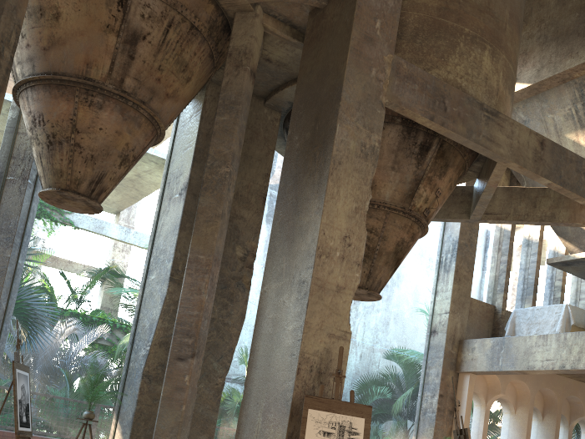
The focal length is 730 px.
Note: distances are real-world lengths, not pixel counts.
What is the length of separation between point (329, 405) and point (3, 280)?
21.2 feet

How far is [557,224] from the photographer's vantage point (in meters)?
13.1

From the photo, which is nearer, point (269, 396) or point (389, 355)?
point (269, 396)

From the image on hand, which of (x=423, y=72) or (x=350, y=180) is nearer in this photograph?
(x=350, y=180)

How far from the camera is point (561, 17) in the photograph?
16.0 meters

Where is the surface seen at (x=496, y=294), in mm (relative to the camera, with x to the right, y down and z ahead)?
(4679, 1719, 16856)

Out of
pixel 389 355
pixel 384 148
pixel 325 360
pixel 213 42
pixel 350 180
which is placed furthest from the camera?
pixel 389 355

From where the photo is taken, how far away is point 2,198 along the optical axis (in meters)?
11.8

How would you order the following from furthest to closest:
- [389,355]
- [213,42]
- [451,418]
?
[389,355], [451,418], [213,42]

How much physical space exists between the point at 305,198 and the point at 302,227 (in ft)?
1.18

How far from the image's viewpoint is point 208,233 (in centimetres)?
889

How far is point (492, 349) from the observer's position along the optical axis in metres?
14.9

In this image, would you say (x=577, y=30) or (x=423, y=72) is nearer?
(x=423, y=72)

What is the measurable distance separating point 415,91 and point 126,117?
3.86 m

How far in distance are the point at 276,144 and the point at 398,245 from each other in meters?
3.22

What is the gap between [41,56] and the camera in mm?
9189

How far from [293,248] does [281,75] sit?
396cm

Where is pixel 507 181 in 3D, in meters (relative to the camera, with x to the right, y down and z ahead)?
(5.07, -0.86, 17.69)

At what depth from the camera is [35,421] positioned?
4016cm

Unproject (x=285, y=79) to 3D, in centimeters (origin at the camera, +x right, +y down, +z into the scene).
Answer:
(-10, -207, 1151)

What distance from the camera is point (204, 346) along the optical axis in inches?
341

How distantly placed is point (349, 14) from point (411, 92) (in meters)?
1.80

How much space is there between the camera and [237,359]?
47.8 metres
